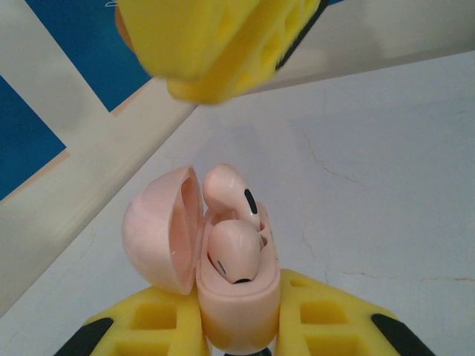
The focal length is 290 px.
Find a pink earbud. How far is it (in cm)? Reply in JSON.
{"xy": [233, 240], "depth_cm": 6.9}
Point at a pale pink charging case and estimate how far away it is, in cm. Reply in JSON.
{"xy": [165, 229], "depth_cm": 6.6}
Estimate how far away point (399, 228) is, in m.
0.295
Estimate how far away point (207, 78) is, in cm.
7.5
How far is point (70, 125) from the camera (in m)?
0.579
